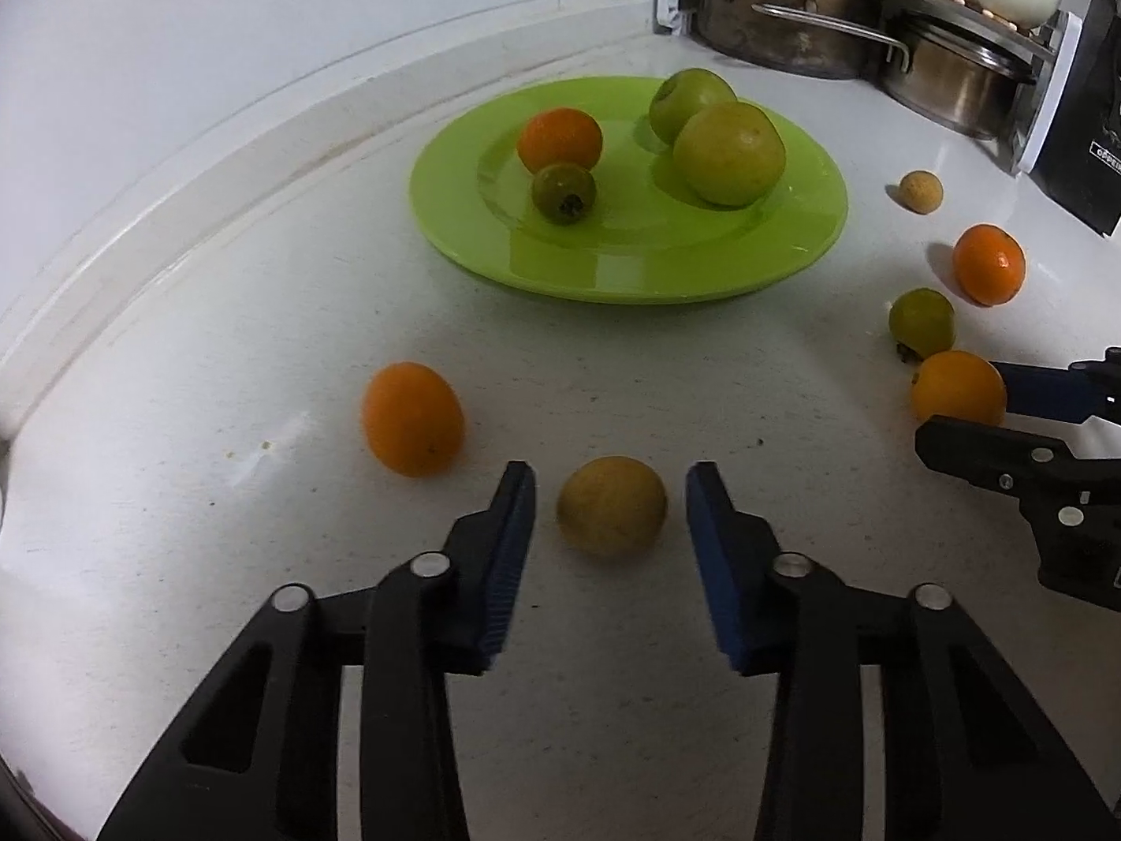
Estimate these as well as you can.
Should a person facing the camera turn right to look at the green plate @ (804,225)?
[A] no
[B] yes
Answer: A
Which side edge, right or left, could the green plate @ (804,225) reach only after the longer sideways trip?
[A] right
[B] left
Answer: B
